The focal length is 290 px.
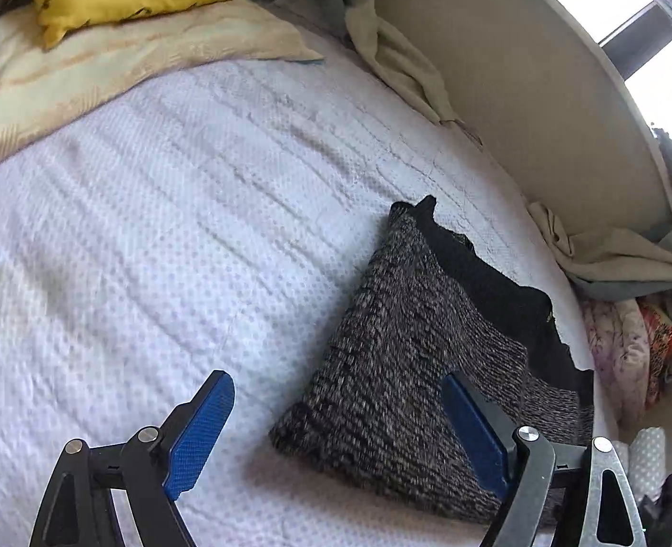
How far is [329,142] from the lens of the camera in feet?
1.104

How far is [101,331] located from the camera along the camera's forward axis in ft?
0.395

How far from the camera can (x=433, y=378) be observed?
205mm

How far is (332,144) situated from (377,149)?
83 millimetres

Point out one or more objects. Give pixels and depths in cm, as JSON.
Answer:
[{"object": "folded knit garment", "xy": [392, 377], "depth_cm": 18.4}]

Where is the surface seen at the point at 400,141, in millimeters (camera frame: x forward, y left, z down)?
(439, -104, -218)

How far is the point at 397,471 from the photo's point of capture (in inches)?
5.72

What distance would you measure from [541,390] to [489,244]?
252mm

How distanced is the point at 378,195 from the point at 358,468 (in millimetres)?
281

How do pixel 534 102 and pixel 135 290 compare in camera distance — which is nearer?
pixel 135 290

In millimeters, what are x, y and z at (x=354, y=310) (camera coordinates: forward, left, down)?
(181, -12, 23)

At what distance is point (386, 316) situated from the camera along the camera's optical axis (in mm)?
190

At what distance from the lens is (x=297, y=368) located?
17.9 centimetres

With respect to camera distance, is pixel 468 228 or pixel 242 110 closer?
pixel 242 110

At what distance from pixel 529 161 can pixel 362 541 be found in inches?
38.69

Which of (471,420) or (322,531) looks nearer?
(471,420)

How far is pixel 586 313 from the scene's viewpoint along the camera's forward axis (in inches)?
26.91

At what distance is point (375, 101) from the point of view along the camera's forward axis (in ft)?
1.563
